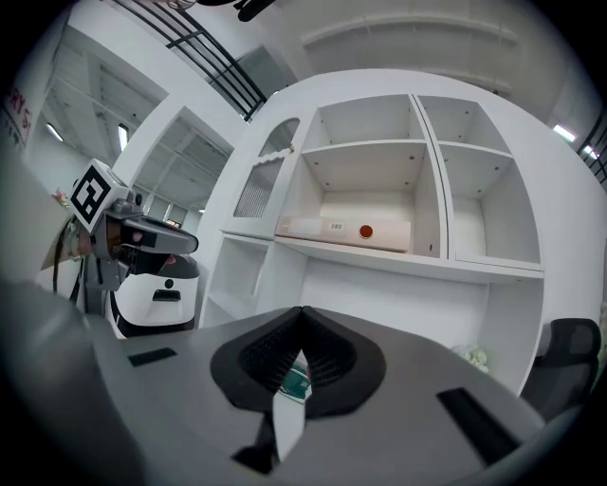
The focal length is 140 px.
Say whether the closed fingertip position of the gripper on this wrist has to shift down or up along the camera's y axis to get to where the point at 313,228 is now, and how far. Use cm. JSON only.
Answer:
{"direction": "up", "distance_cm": 8.3}

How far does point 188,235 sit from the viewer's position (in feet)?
0.554

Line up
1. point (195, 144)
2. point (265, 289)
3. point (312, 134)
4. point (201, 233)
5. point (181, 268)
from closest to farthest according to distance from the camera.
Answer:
1. point (265, 289)
2. point (312, 134)
3. point (181, 268)
4. point (201, 233)
5. point (195, 144)

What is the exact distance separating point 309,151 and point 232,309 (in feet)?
1.911

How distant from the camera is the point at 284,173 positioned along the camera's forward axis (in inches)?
16.99

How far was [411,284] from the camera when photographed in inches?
15.44

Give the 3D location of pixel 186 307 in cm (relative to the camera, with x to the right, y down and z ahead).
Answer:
(-74.8, 41.6, 70.9)

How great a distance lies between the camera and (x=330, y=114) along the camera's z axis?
0.511 meters

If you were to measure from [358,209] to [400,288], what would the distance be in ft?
1.075

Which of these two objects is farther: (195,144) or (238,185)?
(195,144)

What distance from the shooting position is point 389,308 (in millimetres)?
403

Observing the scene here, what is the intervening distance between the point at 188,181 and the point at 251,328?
397.3 centimetres

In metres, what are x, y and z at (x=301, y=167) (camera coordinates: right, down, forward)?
(-0.012, -0.246, 0.448)

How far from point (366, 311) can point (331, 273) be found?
0.182 meters

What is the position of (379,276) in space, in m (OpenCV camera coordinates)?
(0.253, 0.119, 0.445)

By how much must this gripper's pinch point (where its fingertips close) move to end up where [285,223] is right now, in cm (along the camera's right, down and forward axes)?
(-4.5, -10.0, 26.7)

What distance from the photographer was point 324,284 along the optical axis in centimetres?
52.4

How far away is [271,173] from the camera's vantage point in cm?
47.5

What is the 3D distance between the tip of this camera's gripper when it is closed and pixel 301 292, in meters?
0.476

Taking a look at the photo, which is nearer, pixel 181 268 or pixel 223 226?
pixel 223 226

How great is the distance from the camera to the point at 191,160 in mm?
1892

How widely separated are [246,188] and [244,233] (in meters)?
0.204

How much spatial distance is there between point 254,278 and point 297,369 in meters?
0.446

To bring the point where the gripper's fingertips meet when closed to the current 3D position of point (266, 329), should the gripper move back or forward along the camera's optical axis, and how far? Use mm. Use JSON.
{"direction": "back", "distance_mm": 34}

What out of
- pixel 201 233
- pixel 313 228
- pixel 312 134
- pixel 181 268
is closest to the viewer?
pixel 313 228

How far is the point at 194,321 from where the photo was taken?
866 millimetres
